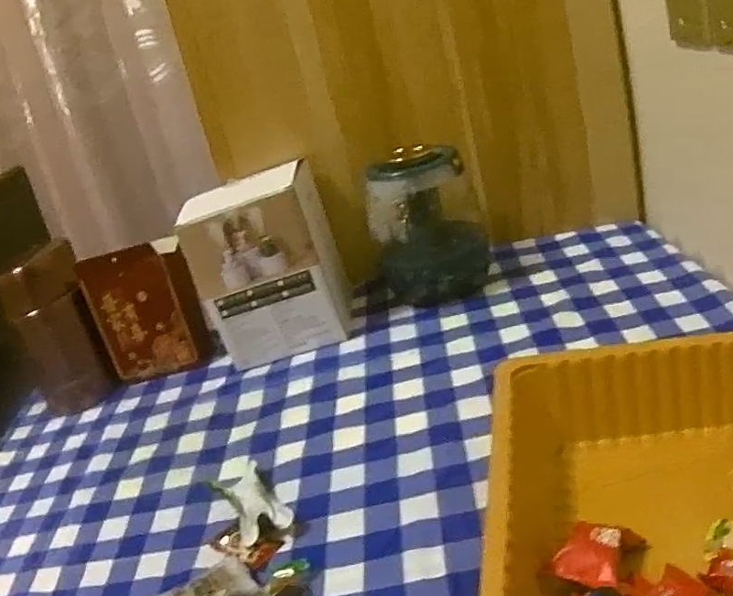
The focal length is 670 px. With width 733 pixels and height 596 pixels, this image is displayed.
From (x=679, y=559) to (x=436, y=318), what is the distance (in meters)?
0.414

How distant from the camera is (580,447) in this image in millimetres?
472

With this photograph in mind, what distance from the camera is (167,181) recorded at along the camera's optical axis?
1686 mm

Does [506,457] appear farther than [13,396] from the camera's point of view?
No

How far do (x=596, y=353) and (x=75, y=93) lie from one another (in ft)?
4.991

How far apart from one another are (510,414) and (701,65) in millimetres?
411

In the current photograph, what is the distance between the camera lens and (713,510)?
37.7 centimetres

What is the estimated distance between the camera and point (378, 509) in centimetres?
47.8

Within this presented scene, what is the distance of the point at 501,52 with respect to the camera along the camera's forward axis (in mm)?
763

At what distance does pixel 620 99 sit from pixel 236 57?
1.501ft

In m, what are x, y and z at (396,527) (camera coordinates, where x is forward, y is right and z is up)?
(0.455, 0.020, -0.158)

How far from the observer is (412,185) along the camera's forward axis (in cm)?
70.5

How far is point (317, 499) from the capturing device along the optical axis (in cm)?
50.9

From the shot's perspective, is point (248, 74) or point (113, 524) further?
point (248, 74)

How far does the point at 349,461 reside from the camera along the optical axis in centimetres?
54.0

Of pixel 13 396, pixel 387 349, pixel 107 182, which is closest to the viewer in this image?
pixel 387 349

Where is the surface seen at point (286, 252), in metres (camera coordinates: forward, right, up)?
(0.700, -0.081, 0.048)

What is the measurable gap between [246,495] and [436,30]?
0.549 meters

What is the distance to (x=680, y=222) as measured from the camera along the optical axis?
0.732 m

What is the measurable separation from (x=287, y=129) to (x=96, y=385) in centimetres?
37.7

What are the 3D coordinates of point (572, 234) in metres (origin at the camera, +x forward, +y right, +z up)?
(0.842, 0.257, 0.086)

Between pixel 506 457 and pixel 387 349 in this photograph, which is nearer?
pixel 506 457

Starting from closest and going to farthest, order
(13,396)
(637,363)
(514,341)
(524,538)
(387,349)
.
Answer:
(524,538) < (637,363) < (514,341) < (387,349) < (13,396)
